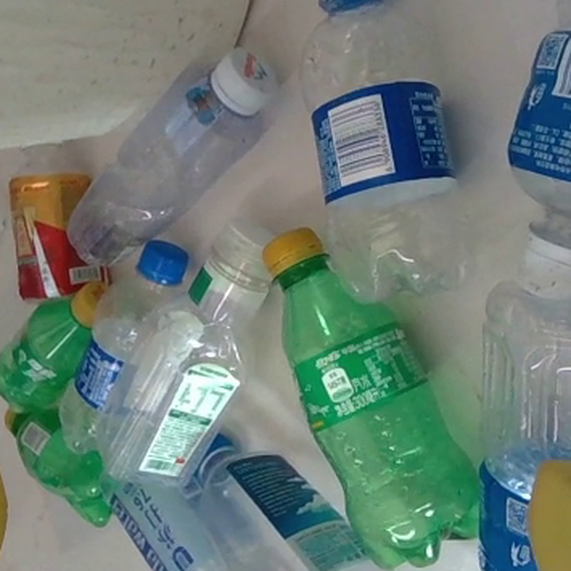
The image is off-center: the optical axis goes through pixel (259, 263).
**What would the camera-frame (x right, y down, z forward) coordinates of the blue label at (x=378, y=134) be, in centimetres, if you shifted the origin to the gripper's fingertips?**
(4.7, -8.5, 15.9)

